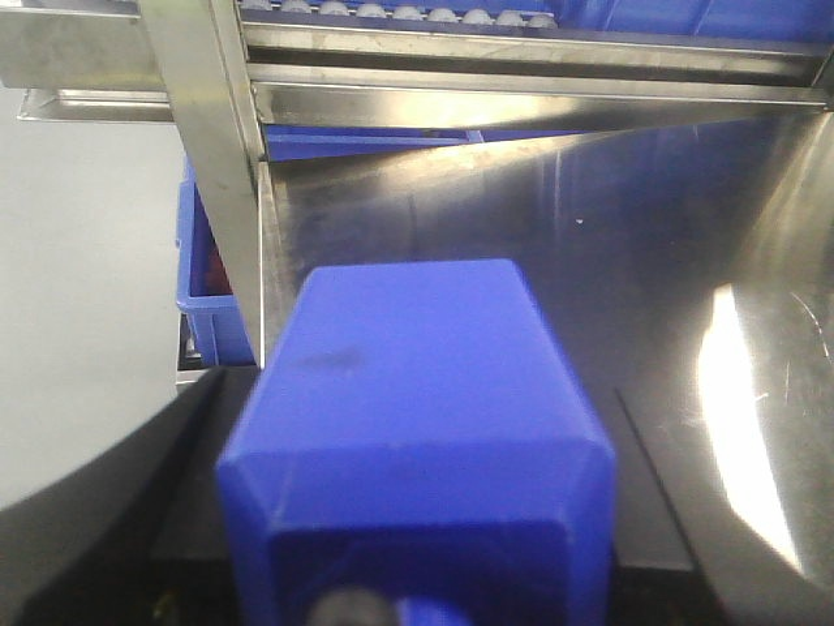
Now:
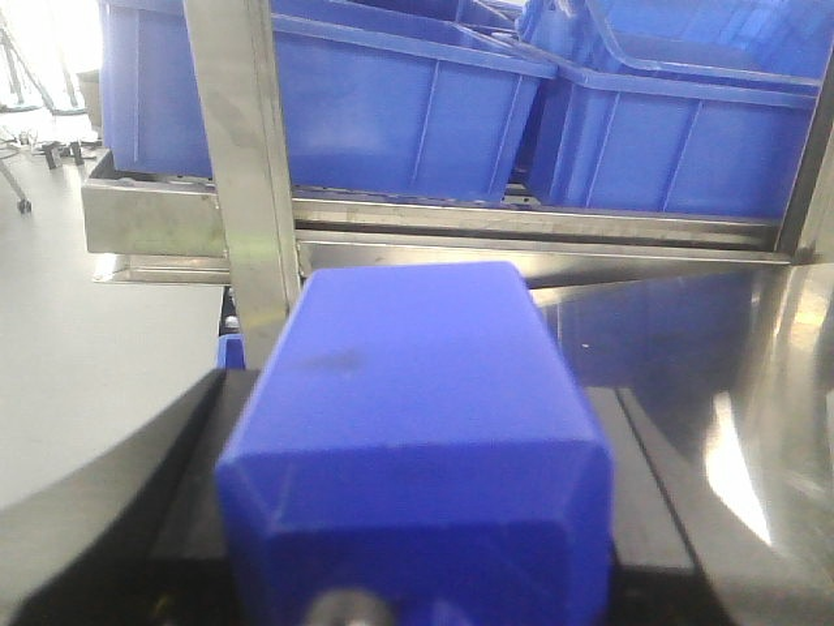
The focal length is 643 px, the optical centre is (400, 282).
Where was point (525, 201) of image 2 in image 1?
[532, 21]
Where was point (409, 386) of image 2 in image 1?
moved
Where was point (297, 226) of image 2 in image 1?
[251, 58]
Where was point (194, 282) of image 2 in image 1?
[136, 119]
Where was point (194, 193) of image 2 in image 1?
[120, 16]
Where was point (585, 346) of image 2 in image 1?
[580, 222]
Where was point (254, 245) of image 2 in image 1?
[200, 90]
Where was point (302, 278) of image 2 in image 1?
[262, 124]
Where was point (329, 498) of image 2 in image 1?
moved
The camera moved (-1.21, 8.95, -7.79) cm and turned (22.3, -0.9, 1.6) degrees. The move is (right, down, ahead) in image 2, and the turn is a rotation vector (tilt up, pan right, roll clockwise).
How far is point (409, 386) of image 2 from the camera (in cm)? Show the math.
In image 1: it moved, so can't triangulate
Estimated depth ≈ 8.3 cm
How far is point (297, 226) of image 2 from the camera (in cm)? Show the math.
In image 1: (251, 58)
Lens distortion: small
With the camera's turn undone = (251, 58) rotated by (-22.3, 0.9, -1.6) degrees = (267, 321)
Disparity in y = 321 - 226 = 95 px
Pixels from centre = 321 - 282 = 39 px
Depth = (focal length × move down - pixels from centre × move ahead) / disparity = (643 × 8.95 - 39 × (-7.79)) / 95 = (5754.85 - (-303.81)) / 95 = 6058.66 / 95 = 63.8 cm
